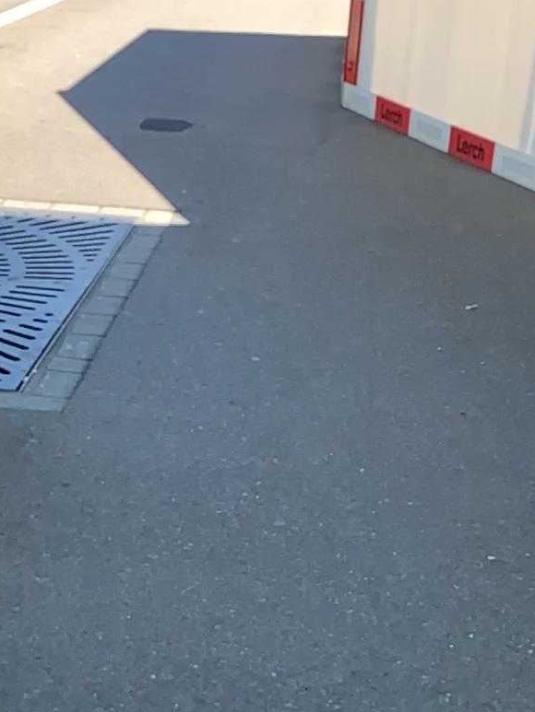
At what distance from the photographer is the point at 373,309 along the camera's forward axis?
478 centimetres

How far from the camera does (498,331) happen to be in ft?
15.2

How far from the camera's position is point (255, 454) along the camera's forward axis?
144 inches

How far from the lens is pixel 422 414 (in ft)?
13.0

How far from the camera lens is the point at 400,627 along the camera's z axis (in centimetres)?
287

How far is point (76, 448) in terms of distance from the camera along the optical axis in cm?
363

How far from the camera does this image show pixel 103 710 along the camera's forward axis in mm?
2550
